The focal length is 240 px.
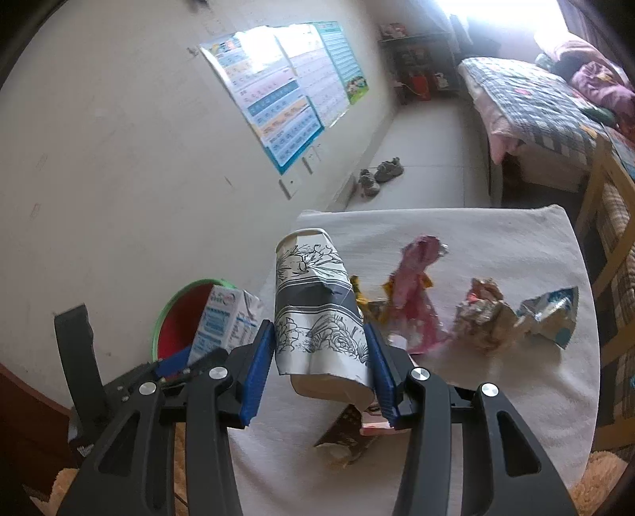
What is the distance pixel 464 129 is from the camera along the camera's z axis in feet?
4.19

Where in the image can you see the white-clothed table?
(529, 403)

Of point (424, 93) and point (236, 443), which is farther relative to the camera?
point (424, 93)

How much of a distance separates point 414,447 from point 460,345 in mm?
240

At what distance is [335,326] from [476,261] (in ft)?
0.94

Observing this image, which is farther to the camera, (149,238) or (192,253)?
(192,253)

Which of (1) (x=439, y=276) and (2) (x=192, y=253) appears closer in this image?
(1) (x=439, y=276)

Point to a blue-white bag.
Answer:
[551, 313]

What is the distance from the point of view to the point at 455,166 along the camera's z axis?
42.64 inches

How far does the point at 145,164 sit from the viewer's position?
45.1 centimetres

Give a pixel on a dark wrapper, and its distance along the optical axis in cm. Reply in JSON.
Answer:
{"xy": [345, 436], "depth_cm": 21.2}

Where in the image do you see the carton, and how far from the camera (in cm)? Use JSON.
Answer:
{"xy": [226, 322], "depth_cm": 22.2}

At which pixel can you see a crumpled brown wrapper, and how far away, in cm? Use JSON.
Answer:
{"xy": [488, 317], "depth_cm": 18.7}

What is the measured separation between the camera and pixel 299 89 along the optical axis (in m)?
0.84

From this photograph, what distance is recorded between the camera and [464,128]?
1288 millimetres

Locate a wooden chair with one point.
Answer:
(607, 222)

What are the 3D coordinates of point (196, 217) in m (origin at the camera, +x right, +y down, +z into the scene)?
(-0.337, -0.139, 0.606)

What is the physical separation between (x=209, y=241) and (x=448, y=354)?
64.4 centimetres

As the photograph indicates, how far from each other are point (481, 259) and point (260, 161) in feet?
2.38

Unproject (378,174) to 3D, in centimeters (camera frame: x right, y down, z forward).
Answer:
(32.2, -50.0, 120.6)

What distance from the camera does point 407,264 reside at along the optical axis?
0.26 m

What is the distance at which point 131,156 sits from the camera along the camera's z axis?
41.6 centimetres

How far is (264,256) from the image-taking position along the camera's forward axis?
837 millimetres
